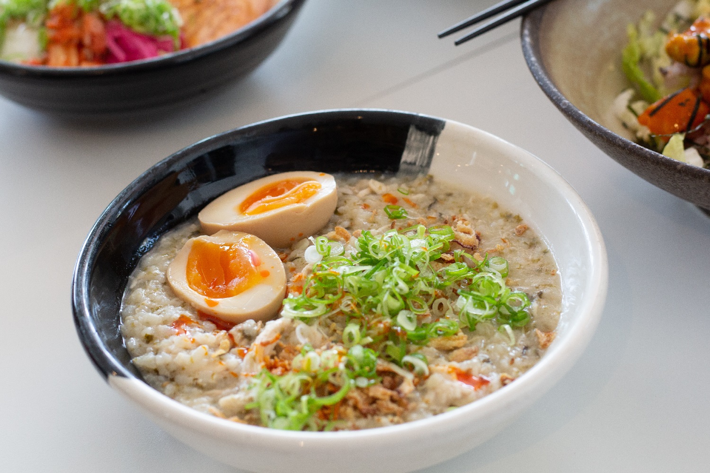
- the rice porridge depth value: 34cm.
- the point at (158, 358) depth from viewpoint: 33cm.
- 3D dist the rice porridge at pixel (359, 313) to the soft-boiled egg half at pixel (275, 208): 7cm.
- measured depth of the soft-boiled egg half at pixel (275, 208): 38cm.
